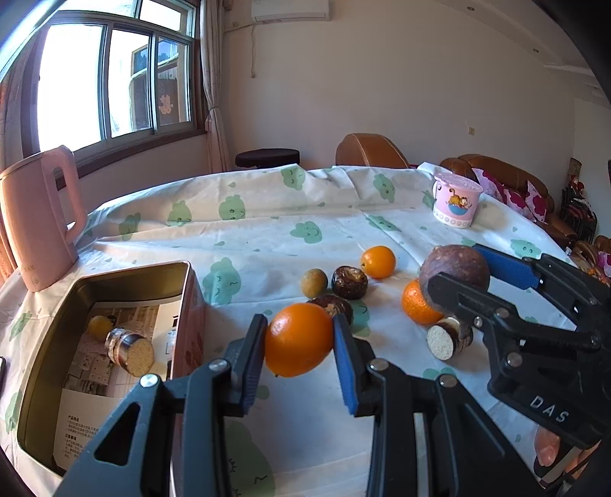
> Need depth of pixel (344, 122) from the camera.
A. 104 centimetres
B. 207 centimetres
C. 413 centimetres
B. 207 centimetres
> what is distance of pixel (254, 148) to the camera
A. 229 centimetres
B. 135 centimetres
A. 229 centimetres
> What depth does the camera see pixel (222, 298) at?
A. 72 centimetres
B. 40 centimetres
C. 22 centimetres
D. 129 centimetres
C. 22 centimetres
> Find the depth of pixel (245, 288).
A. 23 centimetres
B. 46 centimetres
A. 23 centimetres
